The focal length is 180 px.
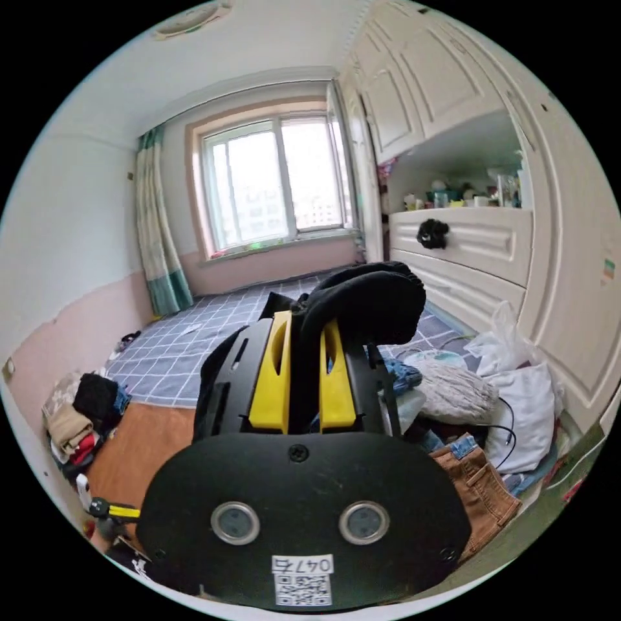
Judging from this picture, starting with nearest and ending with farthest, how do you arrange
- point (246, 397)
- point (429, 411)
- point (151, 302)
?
point (246, 397) < point (429, 411) < point (151, 302)

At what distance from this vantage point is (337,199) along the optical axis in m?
1.948

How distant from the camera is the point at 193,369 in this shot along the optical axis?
835mm

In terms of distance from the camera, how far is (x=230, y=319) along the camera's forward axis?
52.52 inches

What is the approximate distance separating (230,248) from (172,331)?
1182mm

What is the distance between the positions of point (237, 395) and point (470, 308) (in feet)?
3.035

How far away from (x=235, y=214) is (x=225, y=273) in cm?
75.8

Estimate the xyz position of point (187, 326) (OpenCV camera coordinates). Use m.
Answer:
(-1.077, 0.093, 1.339)

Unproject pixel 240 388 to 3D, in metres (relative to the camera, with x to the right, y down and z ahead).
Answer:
(-0.030, 0.030, 0.067)

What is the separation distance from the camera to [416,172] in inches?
37.03

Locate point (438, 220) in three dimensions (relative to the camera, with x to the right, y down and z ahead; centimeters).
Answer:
(59.5, -44.9, 67.1)

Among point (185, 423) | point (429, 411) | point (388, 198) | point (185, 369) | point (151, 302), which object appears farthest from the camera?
point (151, 302)

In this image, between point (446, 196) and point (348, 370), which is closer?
point (348, 370)

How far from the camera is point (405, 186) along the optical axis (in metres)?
1.006

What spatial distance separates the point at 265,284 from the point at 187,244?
1.051m

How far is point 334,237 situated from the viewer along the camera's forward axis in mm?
1864

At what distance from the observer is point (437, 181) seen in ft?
3.072

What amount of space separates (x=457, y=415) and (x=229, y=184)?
264.8cm

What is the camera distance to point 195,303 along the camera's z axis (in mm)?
1863

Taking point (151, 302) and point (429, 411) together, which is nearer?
point (429, 411)

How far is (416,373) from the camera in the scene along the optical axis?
413mm

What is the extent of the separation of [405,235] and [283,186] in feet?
5.072
